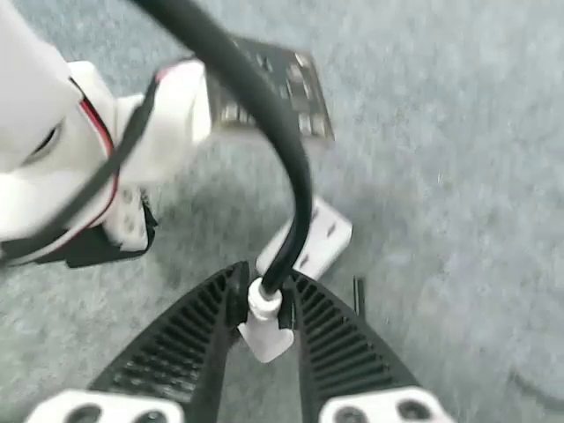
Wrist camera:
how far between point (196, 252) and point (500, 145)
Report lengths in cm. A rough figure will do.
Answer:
21cm
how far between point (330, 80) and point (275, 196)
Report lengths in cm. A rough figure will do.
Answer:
10cm
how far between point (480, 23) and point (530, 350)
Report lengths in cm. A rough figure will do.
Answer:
24cm
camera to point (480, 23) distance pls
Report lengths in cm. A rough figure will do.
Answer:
31cm
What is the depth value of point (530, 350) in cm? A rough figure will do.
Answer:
22cm
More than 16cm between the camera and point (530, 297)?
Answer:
yes
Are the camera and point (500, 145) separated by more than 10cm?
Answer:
yes
